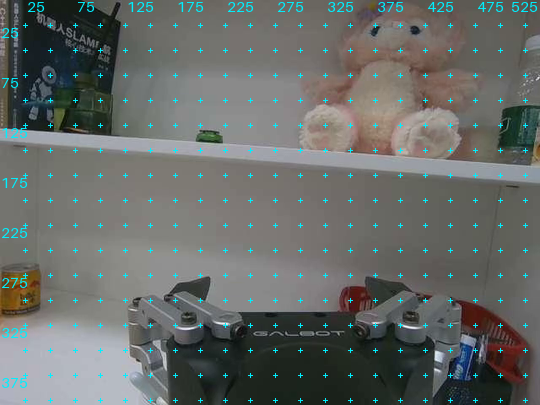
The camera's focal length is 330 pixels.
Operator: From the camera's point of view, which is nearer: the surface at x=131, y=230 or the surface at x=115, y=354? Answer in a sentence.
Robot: Between the surface at x=115, y=354 and the surface at x=131, y=230, the nearer to the camera turns out to be the surface at x=115, y=354.
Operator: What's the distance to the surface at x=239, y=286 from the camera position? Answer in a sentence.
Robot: The surface at x=239, y=286 appears at a camera distance of 67.9 centimetres.
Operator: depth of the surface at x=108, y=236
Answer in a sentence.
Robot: Judging by eye, the surface at x=108, y=236 is 73.2 centimetres from the camera.
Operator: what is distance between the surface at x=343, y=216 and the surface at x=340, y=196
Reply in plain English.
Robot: Straight-line distance, the surface at x=343, y=216 to the surface at x=340, y=196: 3.9 centimetres.
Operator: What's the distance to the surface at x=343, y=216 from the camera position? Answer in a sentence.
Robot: The distance from the camera to the surface at x=343, y=216 is 62.8 centimetres.
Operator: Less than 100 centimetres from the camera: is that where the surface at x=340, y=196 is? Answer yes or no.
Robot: Yes.
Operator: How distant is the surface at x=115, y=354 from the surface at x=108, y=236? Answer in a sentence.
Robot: The real-world distance between the surface at x=108, y=236 and the surface at x=115, y=354 is approximately 28.5 centimetres.
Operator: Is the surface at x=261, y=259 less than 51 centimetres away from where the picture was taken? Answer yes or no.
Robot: No.
